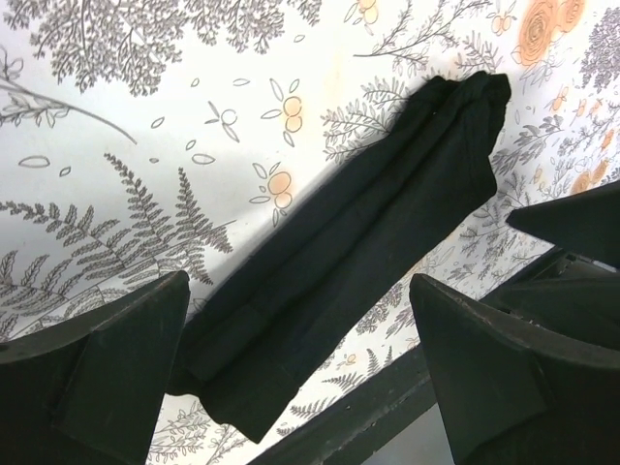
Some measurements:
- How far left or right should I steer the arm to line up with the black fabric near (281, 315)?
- left: 0.4 inches
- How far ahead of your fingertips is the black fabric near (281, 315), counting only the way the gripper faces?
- 0.7 inches
